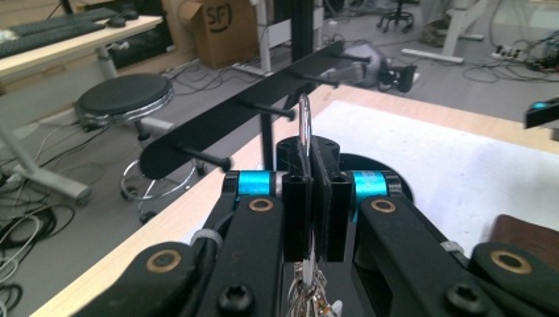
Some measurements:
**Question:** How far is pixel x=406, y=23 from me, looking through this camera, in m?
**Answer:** 3.16 m

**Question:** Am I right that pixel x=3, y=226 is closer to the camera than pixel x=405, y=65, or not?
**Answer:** yes

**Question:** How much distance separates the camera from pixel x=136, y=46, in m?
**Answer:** 2.26 m

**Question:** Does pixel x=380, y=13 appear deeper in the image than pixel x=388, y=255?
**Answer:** yes

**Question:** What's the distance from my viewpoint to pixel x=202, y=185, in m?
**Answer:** 0.44 m

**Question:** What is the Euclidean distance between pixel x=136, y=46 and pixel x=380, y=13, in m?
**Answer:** 2.82 m

